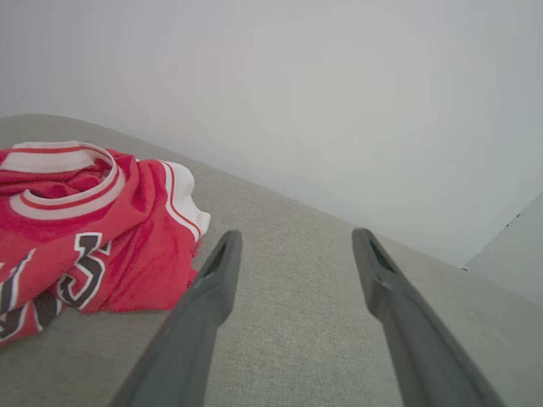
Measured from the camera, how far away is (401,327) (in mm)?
66

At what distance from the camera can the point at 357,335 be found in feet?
0.912

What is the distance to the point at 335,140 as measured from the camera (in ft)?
1.850

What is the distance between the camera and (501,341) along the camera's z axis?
365mm

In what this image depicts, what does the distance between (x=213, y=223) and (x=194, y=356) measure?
0.909 ft

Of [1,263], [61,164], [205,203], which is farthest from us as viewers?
[205,203]

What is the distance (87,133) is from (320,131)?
38.9cm

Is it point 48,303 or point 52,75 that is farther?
point 52,75

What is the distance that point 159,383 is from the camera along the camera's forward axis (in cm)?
5.9

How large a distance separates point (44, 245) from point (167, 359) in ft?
0.506

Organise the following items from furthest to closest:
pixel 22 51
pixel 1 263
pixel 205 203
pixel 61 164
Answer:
pixel 22 51 → pixel 205 203 → pixel 61 164 → pixel 1 263

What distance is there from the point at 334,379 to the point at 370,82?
47.3cm

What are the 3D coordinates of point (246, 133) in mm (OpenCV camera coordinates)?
(-51, -143, 571)

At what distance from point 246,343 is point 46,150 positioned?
21.9cm

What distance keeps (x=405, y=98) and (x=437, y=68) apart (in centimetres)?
7.3

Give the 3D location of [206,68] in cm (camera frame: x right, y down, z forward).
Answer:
(-11.8, -24.6, 51.2)

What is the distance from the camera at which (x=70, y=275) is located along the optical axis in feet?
0.598

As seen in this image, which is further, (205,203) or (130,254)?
(205,203)

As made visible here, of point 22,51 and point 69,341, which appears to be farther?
point 22,51

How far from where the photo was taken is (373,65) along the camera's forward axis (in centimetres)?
47.9

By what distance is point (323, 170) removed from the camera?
1.968ft

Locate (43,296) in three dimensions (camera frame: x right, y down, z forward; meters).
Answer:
(-0.141, 0.058, 0.183)

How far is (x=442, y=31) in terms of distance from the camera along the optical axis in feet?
1.437
